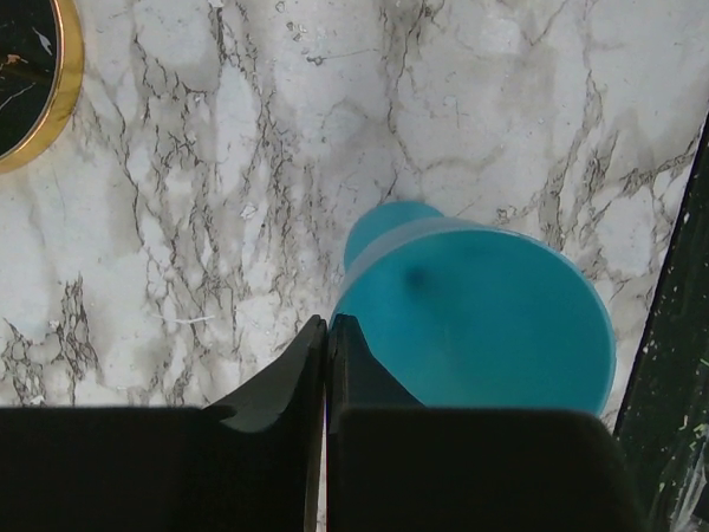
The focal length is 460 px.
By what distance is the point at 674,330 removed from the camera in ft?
1.039

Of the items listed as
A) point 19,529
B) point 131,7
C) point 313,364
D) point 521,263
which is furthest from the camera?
point 131,7

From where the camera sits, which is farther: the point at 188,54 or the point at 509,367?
the point at 188,54

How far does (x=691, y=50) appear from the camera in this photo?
28.3 cm

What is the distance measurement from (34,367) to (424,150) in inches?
11.44

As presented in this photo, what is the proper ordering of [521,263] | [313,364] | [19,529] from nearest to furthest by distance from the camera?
[19,529]
[313,364]
[521,263]

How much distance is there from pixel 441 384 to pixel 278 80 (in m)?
0.199

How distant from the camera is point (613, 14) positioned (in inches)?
10.93

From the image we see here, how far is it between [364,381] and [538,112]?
0.835ft

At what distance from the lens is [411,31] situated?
27.5 centimetres

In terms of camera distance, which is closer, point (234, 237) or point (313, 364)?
point (313, 364)

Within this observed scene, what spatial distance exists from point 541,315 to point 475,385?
0.038m

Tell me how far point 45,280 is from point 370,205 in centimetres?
21.3

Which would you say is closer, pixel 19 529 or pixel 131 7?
pixel 19 529

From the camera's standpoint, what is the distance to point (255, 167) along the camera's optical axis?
28.5 cm

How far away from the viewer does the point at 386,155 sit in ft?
0.943

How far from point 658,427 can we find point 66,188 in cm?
43.2

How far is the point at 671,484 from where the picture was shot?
33.7 cm

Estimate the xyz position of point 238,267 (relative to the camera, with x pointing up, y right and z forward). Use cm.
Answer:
(-0.1, -7.4, 29.6)

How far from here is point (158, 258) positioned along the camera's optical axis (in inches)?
11.54

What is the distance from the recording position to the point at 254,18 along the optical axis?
27.0cm

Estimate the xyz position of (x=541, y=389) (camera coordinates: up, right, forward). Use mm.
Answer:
(-44, 67, 164)

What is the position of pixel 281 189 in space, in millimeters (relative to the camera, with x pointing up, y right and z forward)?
(47, -45, 288)
